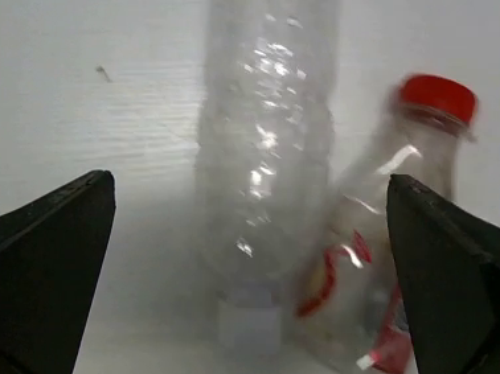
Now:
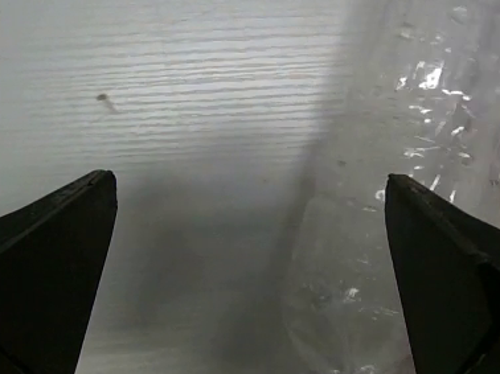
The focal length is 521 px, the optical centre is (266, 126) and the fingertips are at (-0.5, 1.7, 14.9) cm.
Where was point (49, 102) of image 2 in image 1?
[60, 73]
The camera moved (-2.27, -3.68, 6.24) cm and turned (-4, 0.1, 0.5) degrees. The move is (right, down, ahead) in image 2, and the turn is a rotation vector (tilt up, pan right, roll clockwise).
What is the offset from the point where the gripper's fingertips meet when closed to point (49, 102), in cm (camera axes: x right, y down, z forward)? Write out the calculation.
Match in image 1: (60, 73)
Lens distortion: small
With the camera's turn undone = (60, 73) rotated by (4, -0.1, -0.5) degrees = (56, 38)
Parallax in y = 38 − 102 = -64 px
Pixels from centre = 38 − 126 = -88 px
Depth = (focal length × move down − pixels from centre × move ahead) ÷ parallax = (521 × (-3.68) − (-88) × 6.24) ÷ (-64) = (-1917.28 − (-549.12)) ÷ (-64) = -1368.16 ÷ (-64) = 21.4 cm
Right of the camera = (x − centre x) × depth ÷ focal length = (49 − 266) × 21.4 ÷ 521 = -8.9 cm
Down from the camera = (y − centre y) × depth ÷ focal length = (102 − 126) × 21.4 ÷ 521 = -1.0 cm
Offset = (right, down, depth) − fingertips = (-8.9, -1.0, 21.4) − (-0.5, 1.7, 14.9) = (-8.4, -2.7, 6.5) cm
Is that point where the fingertips would close? no
